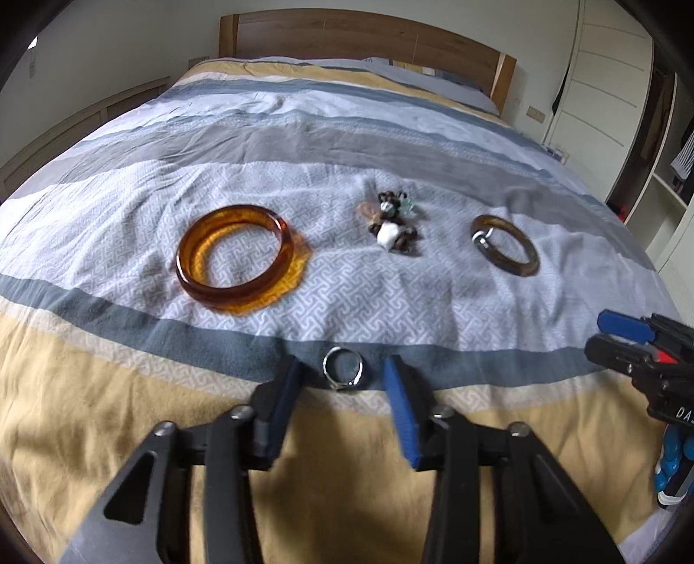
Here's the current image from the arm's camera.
proximity winner pixel (192, 291) vs pixel (253, 256): pixel (192, 291)
measured depth of pixel (308, 517): 7.3 centimeters
pixel (241, 381) compared to pixel (283, 210), nearer: pixel (241, 381)
distance camera to pixel (528, 235): 23.0 centimeters
sensor-to-pixel (145, 359) distance: 10.0 centimeters
est. distance pixel (192, 291) to pixel (241, 381): 5.8 centimeters
